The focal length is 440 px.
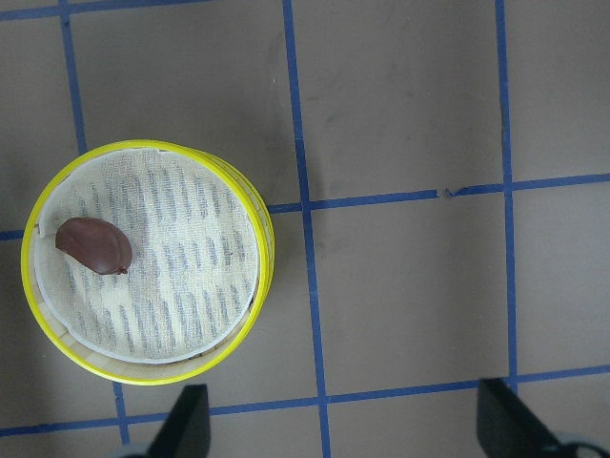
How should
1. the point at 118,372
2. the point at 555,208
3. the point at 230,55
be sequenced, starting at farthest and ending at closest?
the point at 555,208 > the point at 230,55 > the point at 118,372

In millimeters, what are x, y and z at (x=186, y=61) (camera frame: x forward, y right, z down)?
(489, -138, -183)

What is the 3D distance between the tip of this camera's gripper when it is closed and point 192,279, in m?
0.30

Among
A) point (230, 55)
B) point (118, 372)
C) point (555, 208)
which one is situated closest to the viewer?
point (118, 372)

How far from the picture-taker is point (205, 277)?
1.426ft

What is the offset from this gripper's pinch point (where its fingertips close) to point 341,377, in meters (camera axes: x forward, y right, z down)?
(0.381, 0.027, 0.125)

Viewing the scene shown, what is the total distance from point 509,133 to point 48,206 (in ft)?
1.60

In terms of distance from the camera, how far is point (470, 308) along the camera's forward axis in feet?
1.76

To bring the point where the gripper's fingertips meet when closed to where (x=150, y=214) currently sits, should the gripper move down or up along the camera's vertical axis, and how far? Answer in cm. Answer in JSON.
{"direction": "up", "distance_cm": 7.1}

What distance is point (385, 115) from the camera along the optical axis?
50.4cm

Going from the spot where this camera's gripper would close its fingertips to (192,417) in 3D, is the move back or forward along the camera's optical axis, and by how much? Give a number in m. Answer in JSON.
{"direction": "back", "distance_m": 0.035}

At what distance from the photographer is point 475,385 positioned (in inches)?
21.56

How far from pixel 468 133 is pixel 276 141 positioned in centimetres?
22.1

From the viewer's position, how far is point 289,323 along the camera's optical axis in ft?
1.74

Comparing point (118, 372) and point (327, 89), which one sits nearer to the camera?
point (118, 372)

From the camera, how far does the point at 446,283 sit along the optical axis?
53.0 cm

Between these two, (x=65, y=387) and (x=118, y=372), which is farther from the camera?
(x=65, y=387)

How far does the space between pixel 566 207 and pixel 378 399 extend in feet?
1.06

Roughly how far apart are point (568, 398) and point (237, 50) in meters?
0.58

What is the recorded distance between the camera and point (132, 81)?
0.49 meters

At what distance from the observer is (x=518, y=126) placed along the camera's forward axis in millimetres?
509

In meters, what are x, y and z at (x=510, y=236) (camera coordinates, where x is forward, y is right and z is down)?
(0.525, 0.238, 0.012)

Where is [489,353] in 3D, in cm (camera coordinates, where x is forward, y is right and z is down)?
(54.3, 22.0, 15.7)

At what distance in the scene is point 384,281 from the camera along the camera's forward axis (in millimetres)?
528

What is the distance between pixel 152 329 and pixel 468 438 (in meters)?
0.41

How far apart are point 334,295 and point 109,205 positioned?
266 mm
